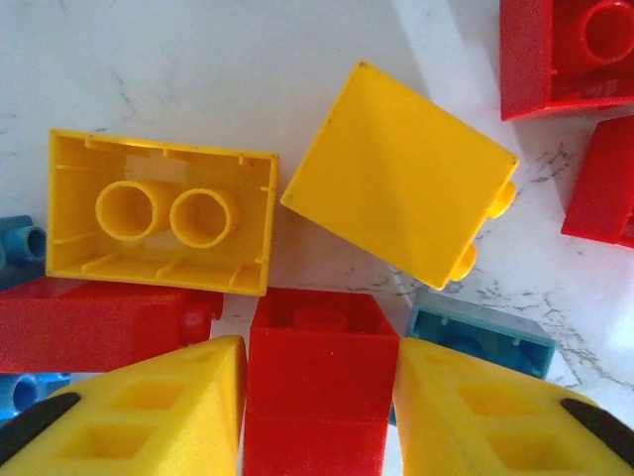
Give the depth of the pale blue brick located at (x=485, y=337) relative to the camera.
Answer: Approximately 0.099 m.
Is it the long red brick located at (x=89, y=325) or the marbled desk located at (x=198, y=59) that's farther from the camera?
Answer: It would be the marbled desk.
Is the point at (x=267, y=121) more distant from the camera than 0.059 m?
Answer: yes
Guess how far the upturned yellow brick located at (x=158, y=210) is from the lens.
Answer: 0.084 m, roughly.
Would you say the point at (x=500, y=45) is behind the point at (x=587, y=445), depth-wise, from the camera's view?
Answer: yes
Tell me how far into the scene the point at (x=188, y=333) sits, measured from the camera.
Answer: The point at (x=188, y=333) sits about 0.083 m away.
